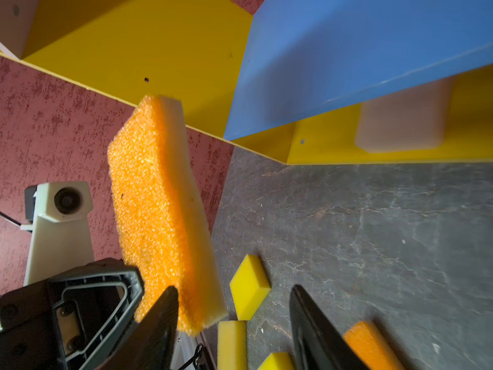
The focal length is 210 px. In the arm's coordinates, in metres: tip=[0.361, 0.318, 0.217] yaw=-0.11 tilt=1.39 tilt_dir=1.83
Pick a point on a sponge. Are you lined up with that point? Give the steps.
Sponge: pixel (159, 208)
Where the gripper would land if lowered vertically: (450, 323)
Offset right in the image ≈ -0.007 m
Offset up in the image ≈ 0.037 m
Image right, in the arm's axes = (cos(yaw), sin(yaw)) = (cos(-0.11), sin(-0.11)) = (0.994, -0.110)
Image up, in the arm's axes = (-sin(yaw), cos(yaw)) = (0.110, 0.994)
Move = offset right · image right + offset up · image up = -0.007 · (0.994, -0.110) + 0.037 · (0.110, 0.994) = (-0.003, 0.038) m
Goal = tip + move = (0.361, 0.318) + (-0.003, 0.038) = (0.358, 0.356) m
Distance to move = √((-0.003)² + 0.038²) = 0.038 m
Lined up (within 0.02 m)? 0.038 ≥ 0.02, so no
